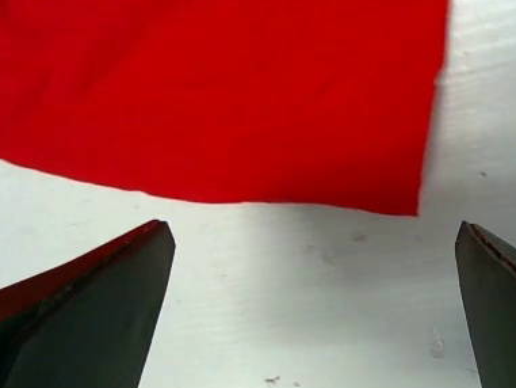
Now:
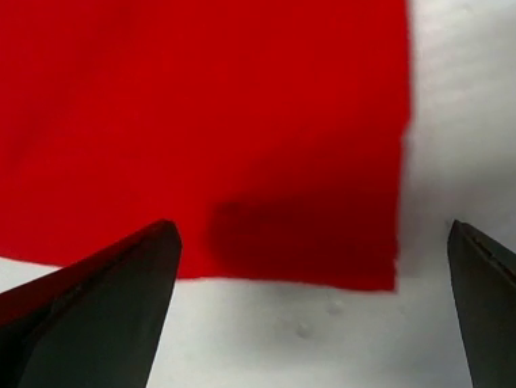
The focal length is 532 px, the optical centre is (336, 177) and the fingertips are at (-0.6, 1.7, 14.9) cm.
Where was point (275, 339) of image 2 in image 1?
[301, 263]
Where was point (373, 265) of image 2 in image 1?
[398, 194]
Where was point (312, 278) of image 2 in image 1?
[341, 206]
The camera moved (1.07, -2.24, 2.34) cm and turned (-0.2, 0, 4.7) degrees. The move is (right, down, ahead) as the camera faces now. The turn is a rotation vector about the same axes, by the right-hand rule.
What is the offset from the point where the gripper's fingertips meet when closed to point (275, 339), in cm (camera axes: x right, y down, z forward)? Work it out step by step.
Same point in image 1: (301, 263)
Lens distortion: small
Corrected for the turn = (301, 263) rotated by (0.2, 0, -4.7) degrees = (308, 264)
Shift in y = 264 - 339 = -75 px
Pixels from centre = 264 - 177 = 87 px
Depth = (focal length * move down - pixels from centre * move ahead) / shift = (532 * (-2.24) - 87 * 2.34) / (-75) = (-1191.68 - 203.58) / (-75) = -1395.26 / (-75) = 18.6 cm
Right of the camera = (x - centre x) * depth / focal length = (275 - 336) * 18.6 / 532 = -2.1 cm
Down from the camera = (y - centre y) * depth / focal length = (339 - 177) * 18.6 / 532 = 5.7 cm
Offset = (right, down, depth) - fingertips = (-2.1, 5.7, 18.6) - (-0.6, 1.7, 14.9) = (-1.5, 4.0, 3.7) cm
If I closed now, would that point be between the fingertips? no
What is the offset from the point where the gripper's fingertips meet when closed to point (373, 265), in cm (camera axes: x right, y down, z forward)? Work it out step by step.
Same point in image 1: (398, 194)
Lens distortion: small
Corrected for the turn = (398, 194) rotated by (0.2, 0, -4.7) degrees = (399, 187)
Shift in y = 187 - 265 = -78 px
Pixels from centre = 187 - 177 = 10 px
Depth = (focal length * move down - pixels from centre * move ahead) / shift = (532 * (-2.24) - 10 * 2.34) / (-78) = (-1191.68 - 23.4) / (-78) = -1215.08 / (-78) = 15.6 cm
Right of the camera = (x - centre x) * depth / focal length = (373 - 336) * 15.6 / 532 = 1.1 cm
Down from the camera = (y - centre y) * depth / focal length = (265 - 177) * 15.6 / 532 = 2.6 cm
Offset = (right, down, depth) - fingertips = (1.1, 2.6, 15.6) - (-0.6, 1.7, 14.9) = (1.7, 0.9, 0.7) cm
If I closed now, would that point be between the fingertips? yes
